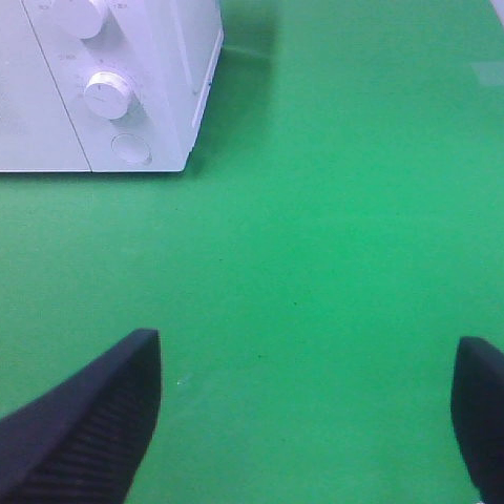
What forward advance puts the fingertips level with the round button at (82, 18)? ~32.4 centimetres
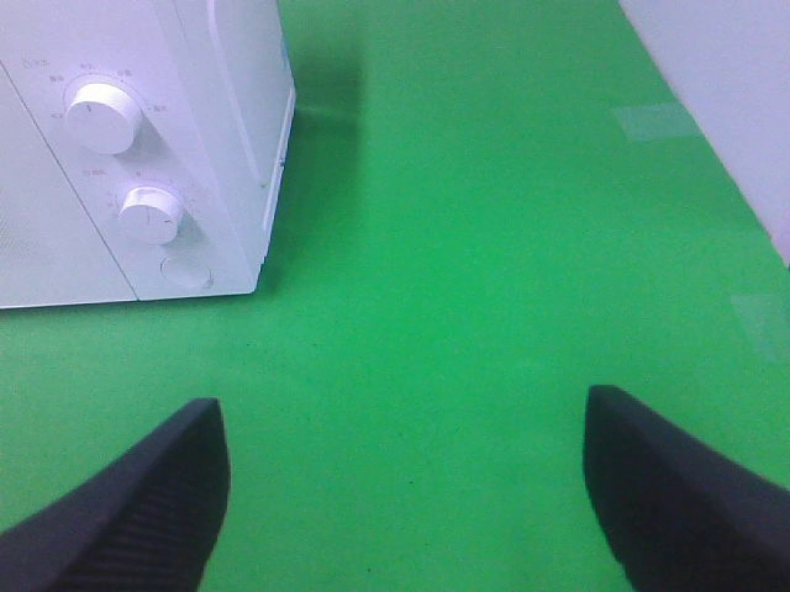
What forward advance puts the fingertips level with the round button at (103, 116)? ~25.5 centimetres
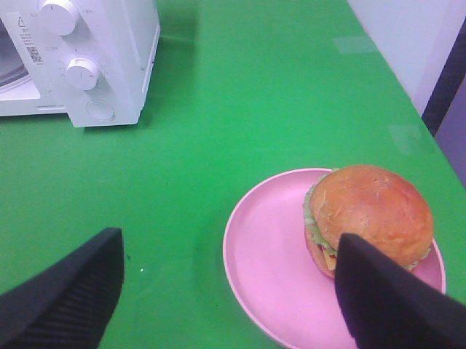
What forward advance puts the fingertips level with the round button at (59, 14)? ~31.7 centimetres
